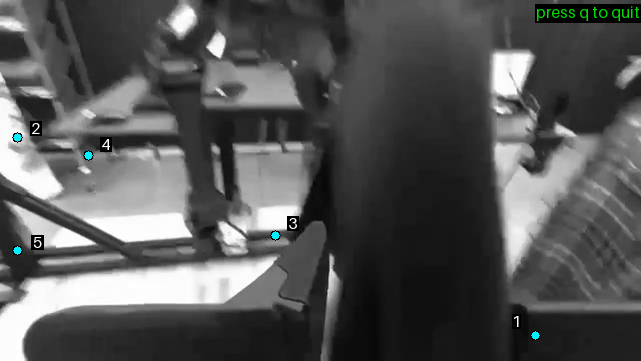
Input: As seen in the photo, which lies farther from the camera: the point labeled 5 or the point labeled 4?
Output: point labeled 4
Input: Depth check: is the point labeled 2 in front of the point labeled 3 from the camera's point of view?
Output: no
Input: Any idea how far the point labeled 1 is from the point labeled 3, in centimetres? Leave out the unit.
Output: 77.6
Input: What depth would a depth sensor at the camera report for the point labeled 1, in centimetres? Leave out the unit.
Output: 3.7
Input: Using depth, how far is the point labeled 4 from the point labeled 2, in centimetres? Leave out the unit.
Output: 60.1
